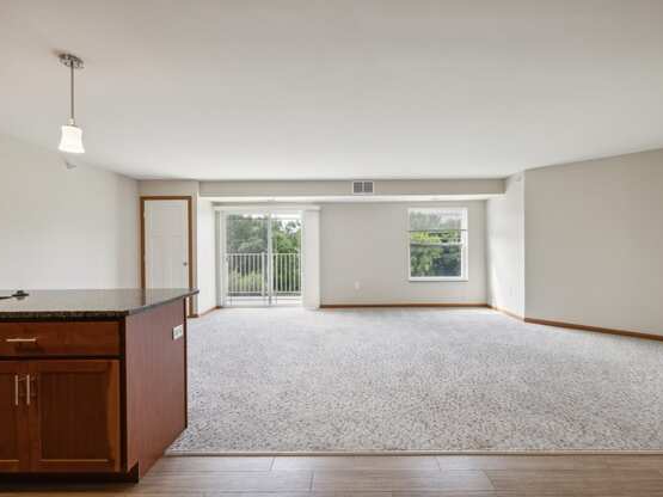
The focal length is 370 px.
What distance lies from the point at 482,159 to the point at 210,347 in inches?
161

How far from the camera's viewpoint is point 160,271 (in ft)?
20.3

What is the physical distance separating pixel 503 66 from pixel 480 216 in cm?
494

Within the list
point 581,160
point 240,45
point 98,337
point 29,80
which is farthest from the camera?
point 581,160

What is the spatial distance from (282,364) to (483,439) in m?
2.04

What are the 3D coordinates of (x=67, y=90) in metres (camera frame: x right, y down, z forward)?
(-1.88, -1.13, 2.72)

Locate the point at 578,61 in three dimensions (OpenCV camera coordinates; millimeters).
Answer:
(1531, -1156, 2271)

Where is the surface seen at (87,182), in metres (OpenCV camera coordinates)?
(-3.23, -0.88, 5.05)

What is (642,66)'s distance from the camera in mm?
2330

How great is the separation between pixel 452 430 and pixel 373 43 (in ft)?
7.69

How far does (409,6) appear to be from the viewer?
70.5 inches

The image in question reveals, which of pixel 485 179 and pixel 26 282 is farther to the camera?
pixel 485 179

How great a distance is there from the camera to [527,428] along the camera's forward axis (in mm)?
2295

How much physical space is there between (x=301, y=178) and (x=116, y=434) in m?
4.74

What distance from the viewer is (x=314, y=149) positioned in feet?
14.1

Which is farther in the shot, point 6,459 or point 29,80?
point 29,80

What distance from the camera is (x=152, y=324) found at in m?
1.96

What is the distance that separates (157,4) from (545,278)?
5471 millimetres

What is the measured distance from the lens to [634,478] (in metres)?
1.79

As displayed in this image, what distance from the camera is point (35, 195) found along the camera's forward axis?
164 inches

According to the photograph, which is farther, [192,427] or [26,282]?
[26,282]

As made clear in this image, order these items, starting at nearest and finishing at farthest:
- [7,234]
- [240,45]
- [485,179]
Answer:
[240,45], [7,234], [485,179]

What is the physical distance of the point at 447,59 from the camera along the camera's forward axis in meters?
2.26
